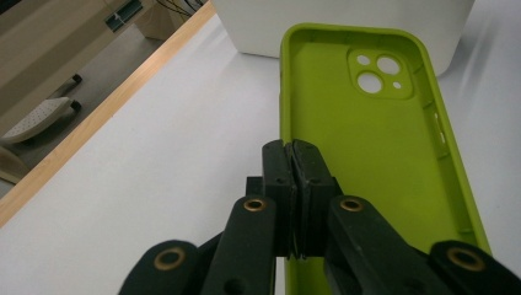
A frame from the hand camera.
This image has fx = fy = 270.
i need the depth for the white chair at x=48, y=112 The range from the camera to the white chair at x=48, y=112 is 1558 millimetres.
